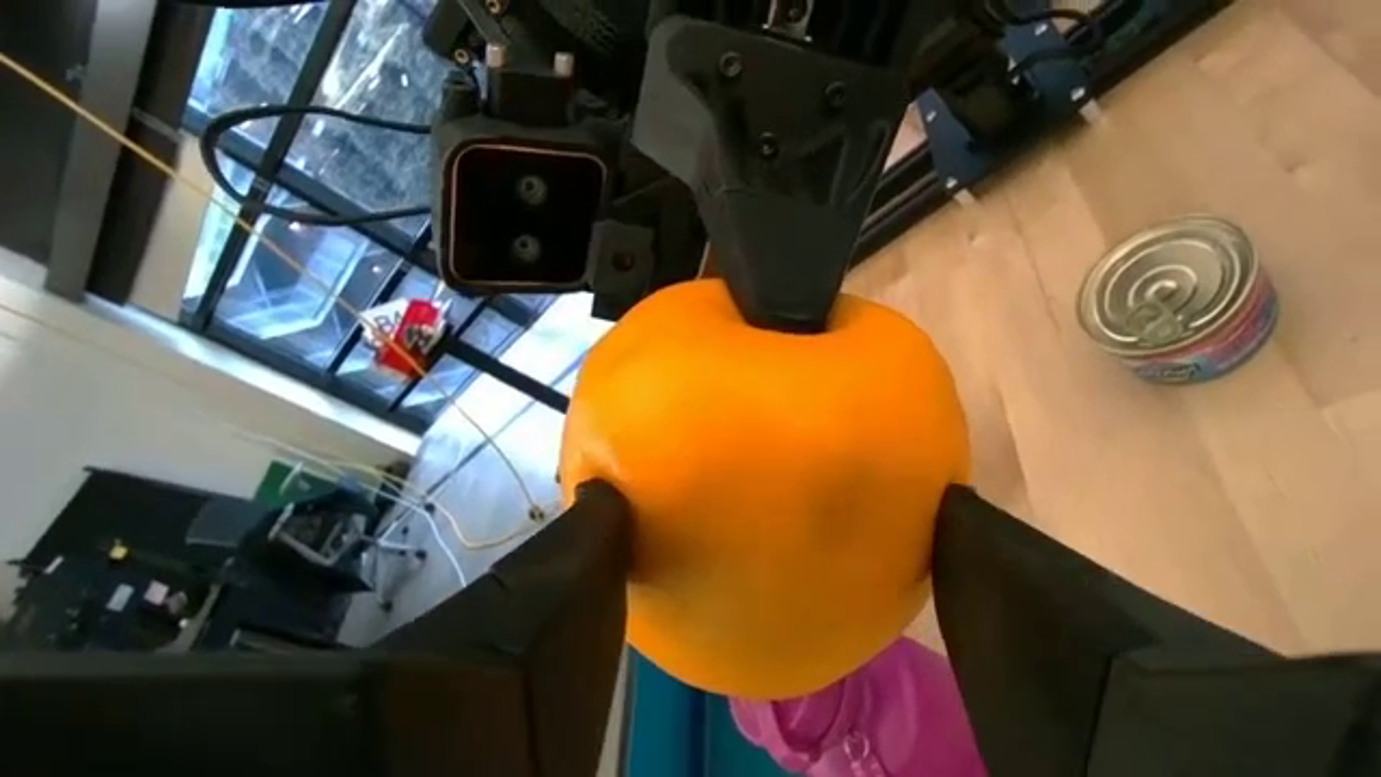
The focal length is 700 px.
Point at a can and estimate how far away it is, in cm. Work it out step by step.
Pixel: (1177, 294)
Edge pixels: (1141, 234), (1213, 377)
Size in pixels = √((1213 − 1141)² + (377 − 234)²) = 160 px
True size ≈ 8.8 cm
Distance = focal length × true size / size in pixels = 700 × 8.8 / 160 = 38.5 cm
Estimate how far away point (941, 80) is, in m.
0.53
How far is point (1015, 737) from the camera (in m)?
0.08
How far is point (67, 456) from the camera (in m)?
3.06
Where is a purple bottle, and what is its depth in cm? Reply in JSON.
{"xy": [879, 726], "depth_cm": 26.1}
